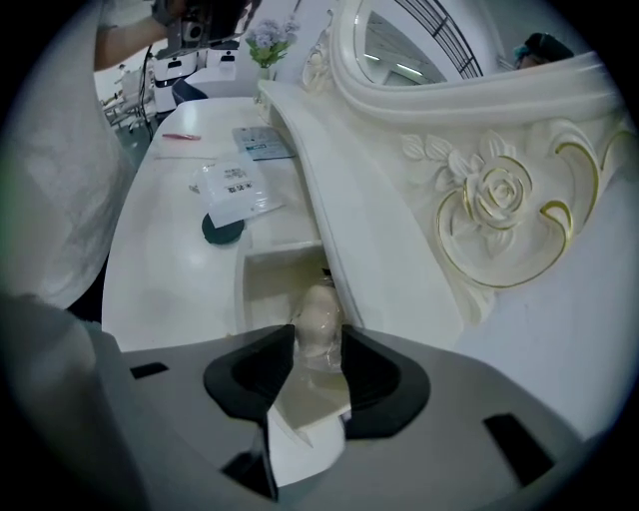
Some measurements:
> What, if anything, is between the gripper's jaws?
A pale, rounded, shiny object
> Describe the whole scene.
A gripper with black fingertips reaches toward an open compartment in a white vanity-style table with a mirror and carved rose decoration trimmed in gold. On the tabletop are a clear packet with dark print, a dark round item, a light blue flat item and a thin red item. A vase of purple flowers stands toward the back, and a person in white is on the left.
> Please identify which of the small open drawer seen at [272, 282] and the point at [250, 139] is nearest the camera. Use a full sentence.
From the camera's viewpoint, the closer of the small open drawer seen at [272, 282] and the point at [250, 139] is the small open drawer seen at [272, 282].
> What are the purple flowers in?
A clear vase
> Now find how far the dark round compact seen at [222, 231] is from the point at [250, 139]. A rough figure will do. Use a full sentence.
The straight-line distance between the point at [250, 139] and the dark round compact seen at [222, 231] is 25cm.
